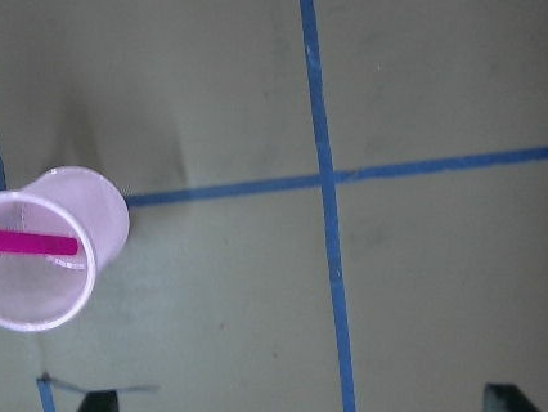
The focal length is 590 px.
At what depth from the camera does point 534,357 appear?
477 millimetres

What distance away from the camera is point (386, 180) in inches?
17.39

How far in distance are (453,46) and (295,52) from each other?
0.363ft

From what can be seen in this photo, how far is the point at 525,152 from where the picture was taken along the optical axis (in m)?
0.435

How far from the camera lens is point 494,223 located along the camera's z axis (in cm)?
44.9

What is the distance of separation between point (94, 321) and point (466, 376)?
299 mm

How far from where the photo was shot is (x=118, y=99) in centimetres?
42.9

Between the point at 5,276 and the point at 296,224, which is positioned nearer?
the point at 5,276

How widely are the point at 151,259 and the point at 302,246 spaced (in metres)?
0.118

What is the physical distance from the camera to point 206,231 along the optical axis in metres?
0.454

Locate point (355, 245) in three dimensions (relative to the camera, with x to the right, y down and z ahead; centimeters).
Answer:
(6.2, 3.0, 45.5)

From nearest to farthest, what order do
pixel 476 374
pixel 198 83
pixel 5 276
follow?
pixel 5 276 → pixel 198 83 → pixel 476 374

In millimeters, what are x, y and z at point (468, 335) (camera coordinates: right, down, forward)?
(152, 101, 473)

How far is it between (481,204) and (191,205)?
0.711ft

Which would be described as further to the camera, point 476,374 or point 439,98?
point 476,374

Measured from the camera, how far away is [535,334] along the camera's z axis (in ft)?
1.548

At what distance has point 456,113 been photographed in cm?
42.8

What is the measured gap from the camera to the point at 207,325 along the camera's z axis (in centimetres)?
47.4

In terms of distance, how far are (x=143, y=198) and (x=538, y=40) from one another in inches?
12.02

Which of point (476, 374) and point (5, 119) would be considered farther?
point (476, 374)

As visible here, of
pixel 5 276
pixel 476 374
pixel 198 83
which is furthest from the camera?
pixel 476 374

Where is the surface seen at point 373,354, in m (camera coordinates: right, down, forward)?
(0.079, 0.118, 0.479)

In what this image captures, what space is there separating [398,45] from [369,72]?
27 mm
